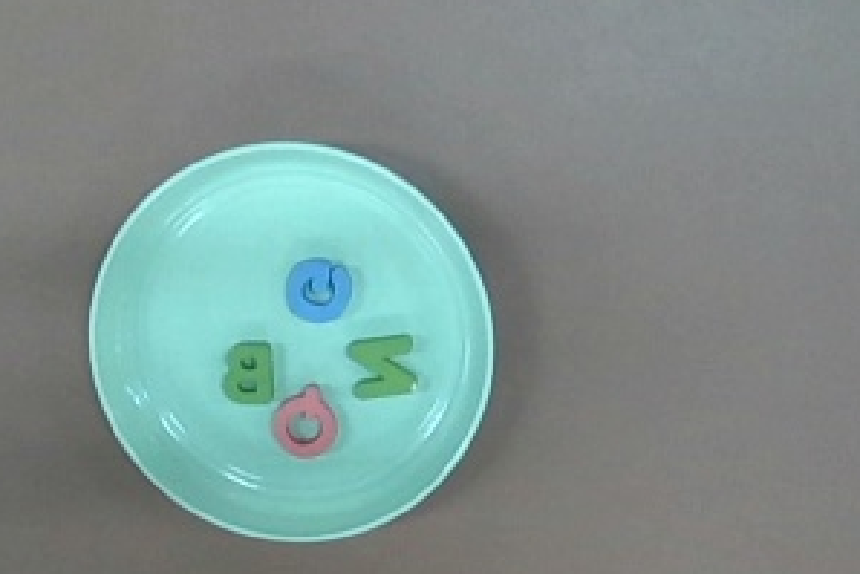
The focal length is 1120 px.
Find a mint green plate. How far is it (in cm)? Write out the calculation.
Location: (212, 347)
Opposite edges: (90, 343), (492, 343)
Span in the image = 492 − 90 = 402 px
Physical span ≈ 19.7 cm
Depth = focal length × physical span / span in the image = 1120 × 19.7 / 402 = 54.9 cm
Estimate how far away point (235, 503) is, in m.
0.577
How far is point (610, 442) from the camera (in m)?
0.572
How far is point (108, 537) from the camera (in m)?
0.608
